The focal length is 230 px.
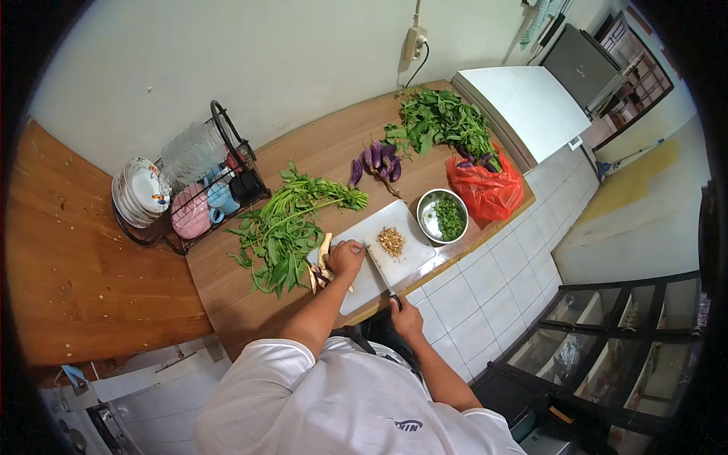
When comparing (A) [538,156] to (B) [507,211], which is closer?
(B) [507,211]

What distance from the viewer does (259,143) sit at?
793 millimetres

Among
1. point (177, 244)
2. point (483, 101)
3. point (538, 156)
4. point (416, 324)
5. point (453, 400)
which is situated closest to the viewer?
point (453, 400)

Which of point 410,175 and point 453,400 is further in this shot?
point 410,175

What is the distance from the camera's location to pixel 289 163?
2.599 ft

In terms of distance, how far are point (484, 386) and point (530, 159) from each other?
131.6 cm

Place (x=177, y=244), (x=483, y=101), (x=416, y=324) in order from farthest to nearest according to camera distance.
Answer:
(x=483, y=101)
(x=177, y=244)
(x=416, y=324)

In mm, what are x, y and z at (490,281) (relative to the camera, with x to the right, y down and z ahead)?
(936, 310, 1495)

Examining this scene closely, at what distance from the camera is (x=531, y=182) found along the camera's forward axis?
5.531 feet

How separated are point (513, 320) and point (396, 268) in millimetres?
1393

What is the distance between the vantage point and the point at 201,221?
0.656m

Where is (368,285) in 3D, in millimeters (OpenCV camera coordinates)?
(21, 147, 730)

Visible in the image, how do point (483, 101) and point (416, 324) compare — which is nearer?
point (416, 324)

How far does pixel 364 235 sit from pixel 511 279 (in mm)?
1436

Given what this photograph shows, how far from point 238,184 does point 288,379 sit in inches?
23.65

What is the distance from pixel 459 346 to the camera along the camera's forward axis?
1.429 metres

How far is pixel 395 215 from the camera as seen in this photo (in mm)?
768

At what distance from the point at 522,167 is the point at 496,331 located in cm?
119.3

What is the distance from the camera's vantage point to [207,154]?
51.8cm

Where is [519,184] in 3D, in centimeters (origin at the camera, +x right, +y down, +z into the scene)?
(54.9, -18.8, 66.0)

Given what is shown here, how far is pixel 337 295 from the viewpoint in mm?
562

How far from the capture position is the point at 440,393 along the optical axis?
39.9cm

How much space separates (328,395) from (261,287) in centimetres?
53.5
